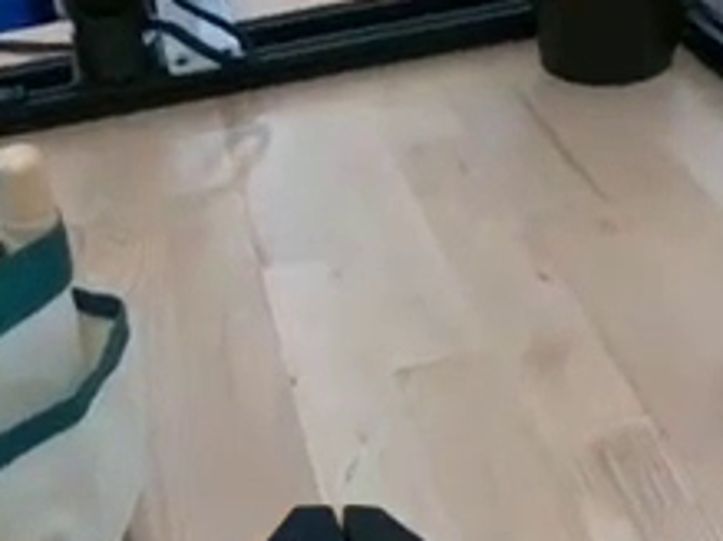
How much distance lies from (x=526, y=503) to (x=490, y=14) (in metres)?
0.431

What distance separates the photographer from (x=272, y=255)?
0.574 meters

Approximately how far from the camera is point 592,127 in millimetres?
657

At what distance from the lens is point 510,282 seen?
1.766ft

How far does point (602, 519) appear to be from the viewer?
16.21 inches

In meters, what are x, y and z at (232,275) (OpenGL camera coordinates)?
(-0.069, -0.003, -0.562)

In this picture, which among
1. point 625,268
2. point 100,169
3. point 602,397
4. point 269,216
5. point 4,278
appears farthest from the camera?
point 100,169

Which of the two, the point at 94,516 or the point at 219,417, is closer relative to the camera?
the point at 94,516

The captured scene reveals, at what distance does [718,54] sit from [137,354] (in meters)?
0.410

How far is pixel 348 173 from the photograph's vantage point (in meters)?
0.639

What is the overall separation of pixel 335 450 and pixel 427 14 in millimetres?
421

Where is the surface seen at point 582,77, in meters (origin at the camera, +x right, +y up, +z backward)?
(0.135, 0.118, -0.703)

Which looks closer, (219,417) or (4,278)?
(4,278)

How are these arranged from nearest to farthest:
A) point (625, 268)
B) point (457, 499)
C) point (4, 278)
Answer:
point (4, 278)
point (457, 499)
point (625, 268)

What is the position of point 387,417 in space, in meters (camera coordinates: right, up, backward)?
(0.010, -0.064, -0.466)

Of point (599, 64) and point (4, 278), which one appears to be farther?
point (599, 64)

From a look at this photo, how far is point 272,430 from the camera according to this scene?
1.517 feet

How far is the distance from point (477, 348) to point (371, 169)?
6.94 inches

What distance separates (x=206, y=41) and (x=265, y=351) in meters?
0.309

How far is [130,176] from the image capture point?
2.160ft

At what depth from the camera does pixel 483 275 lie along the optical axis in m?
0.545

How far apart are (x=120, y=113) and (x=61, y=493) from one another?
1.432 feet

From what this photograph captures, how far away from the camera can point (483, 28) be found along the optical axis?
0.759 metres
